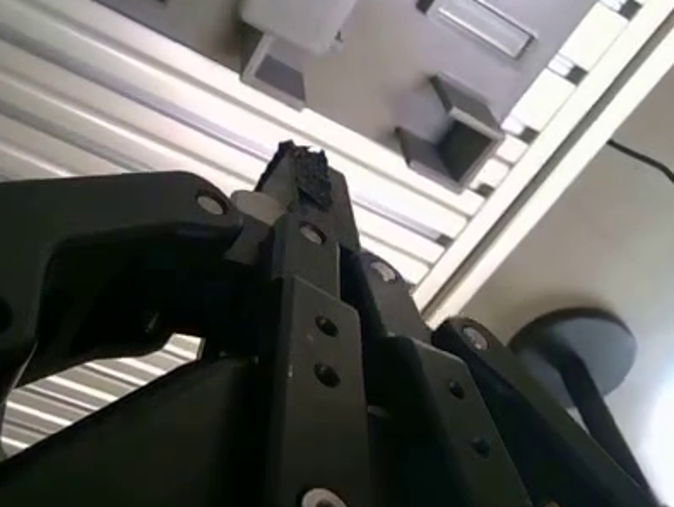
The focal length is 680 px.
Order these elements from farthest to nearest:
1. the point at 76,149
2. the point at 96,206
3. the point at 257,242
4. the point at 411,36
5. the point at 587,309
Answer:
the point at 587,309 → the point at 76,149 → the point at 411,36 → the point at 257,242 → the point at 96,206

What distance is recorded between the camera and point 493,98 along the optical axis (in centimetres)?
35.3

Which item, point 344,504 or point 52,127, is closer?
point 344,504

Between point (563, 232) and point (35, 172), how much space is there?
121.3 cm

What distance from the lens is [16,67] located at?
0.326m

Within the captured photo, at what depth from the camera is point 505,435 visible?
0.346 feet

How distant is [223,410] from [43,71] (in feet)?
0.998

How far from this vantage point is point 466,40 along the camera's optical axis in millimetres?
331

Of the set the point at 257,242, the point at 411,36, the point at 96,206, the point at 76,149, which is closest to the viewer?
the point at 96,206

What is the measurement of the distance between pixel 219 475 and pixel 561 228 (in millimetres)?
1408

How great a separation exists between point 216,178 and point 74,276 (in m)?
0.292

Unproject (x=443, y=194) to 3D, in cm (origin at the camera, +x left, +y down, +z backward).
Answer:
(-6.1, -3.4, -39.5)

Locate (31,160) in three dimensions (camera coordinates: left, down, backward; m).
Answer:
(0.168, -0.051, -0.356)

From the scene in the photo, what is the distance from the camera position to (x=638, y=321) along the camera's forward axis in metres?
1.572

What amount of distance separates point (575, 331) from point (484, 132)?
132.5cm

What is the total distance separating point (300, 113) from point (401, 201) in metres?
0.082

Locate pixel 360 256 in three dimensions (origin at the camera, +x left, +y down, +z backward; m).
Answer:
(-0.004, 0.000, -0.125)

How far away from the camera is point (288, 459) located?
0.068 m

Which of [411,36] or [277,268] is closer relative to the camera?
[277,268]

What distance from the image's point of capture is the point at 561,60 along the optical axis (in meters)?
0.353

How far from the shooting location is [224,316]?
0.110 m

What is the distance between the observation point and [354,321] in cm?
9.8
